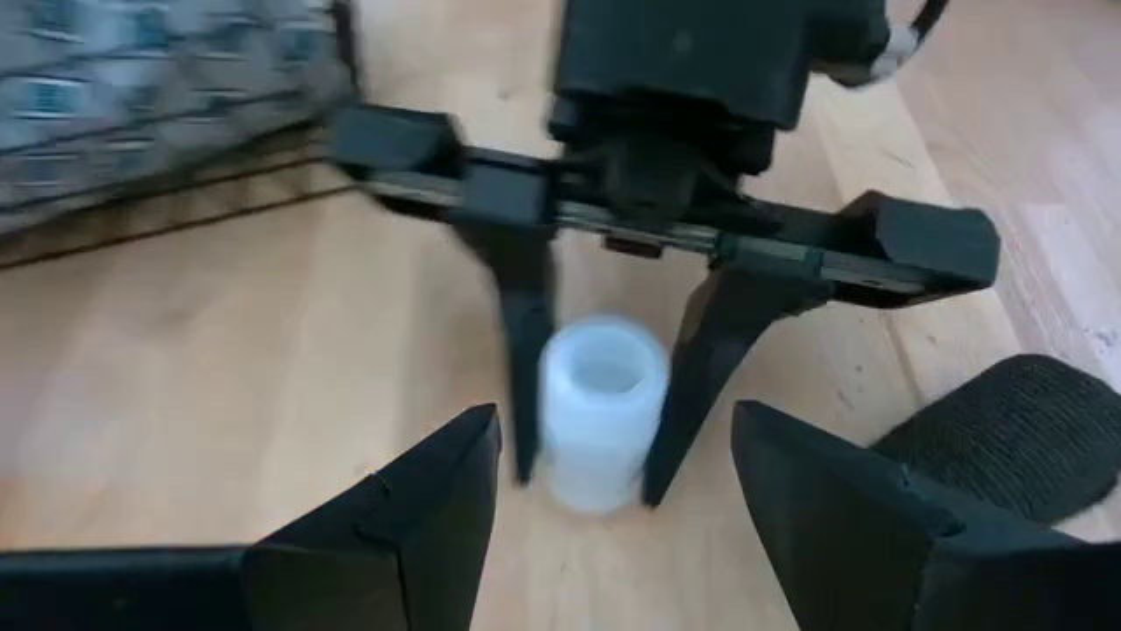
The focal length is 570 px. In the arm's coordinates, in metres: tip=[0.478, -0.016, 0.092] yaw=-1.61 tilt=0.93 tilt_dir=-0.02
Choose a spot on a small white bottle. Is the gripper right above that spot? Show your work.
Small white bottle: at (601, 412)
Where the gripper would land: (606, 528)
Gap right in the picture ≈ -0.001 m
Gap up in the picture ≈ 0.012 m
Picture right, in the arm's axes = (cos(yaw), sin(yaw)) = (cos(-1.61), sin(-1.61)) = (-0.039, -0.999)
Picture up, in the arm's axes = (-sin(yaw), cos(yaw)) = (0.999, -0.039)
Move = gap right × picture right + gap up × picture up = -0.001 × (-0.039, -0.999) + 0.012 × (0.999, -0.039) = (0.012, 0.001) m
New position = tip + move = (0.478, -0.016) + (0.012, 0.001) = (0.490, -0.015) m
Distance to move = √(0.012² + 0.001²) = 0.012 m
Lined up (within 0.02 m)? 0.012 < 0.02, so yes
